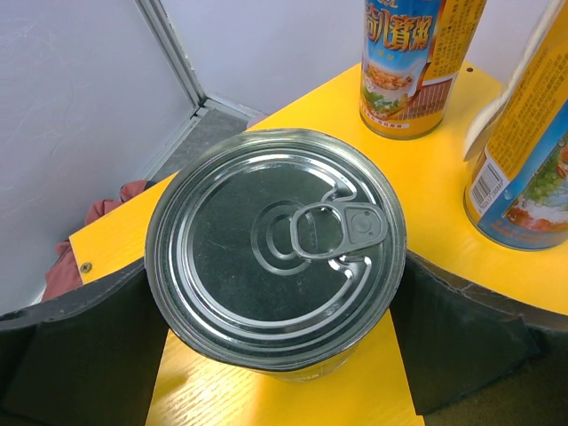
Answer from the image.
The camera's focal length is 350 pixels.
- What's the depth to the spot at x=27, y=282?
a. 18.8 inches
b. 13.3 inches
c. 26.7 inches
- c.
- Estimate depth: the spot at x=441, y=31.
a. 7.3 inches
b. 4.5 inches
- a.
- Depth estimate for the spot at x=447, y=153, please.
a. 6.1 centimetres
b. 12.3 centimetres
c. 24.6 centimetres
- c.
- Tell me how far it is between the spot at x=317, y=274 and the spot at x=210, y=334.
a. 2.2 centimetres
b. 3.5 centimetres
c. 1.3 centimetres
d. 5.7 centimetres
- b.
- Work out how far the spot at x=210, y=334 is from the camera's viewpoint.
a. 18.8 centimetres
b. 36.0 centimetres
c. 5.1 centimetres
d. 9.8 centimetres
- d.
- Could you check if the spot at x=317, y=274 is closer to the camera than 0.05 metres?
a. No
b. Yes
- a.
